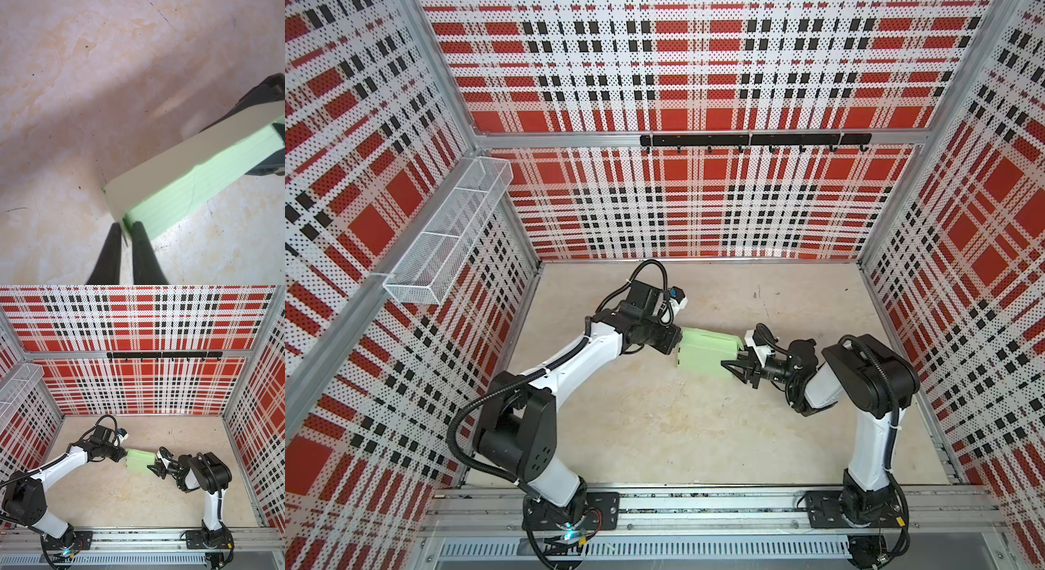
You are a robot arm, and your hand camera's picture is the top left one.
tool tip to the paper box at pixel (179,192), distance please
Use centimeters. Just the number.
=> 4.3
